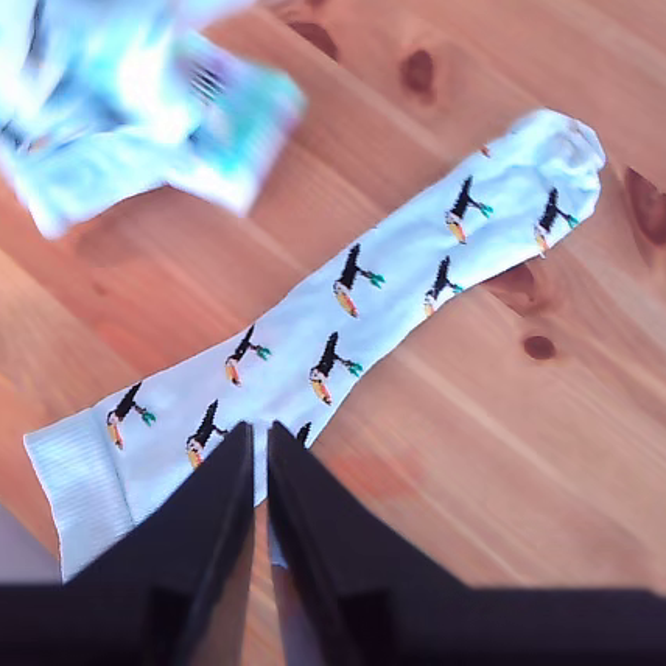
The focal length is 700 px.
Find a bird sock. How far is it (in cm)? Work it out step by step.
Location: (108, 464)
Endpoints: (56, 524), (598, 177)
Apparent size = sqrt((598 - 56)^2 + (524 - 177)^2) = 644 px
True size: about 29.2 cm
Depth = focal length * true size / apparent size = 700 * 29.2 / 644 = 31.7 cm
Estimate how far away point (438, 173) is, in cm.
34.8
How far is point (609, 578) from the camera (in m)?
0.307
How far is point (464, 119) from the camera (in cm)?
35.3
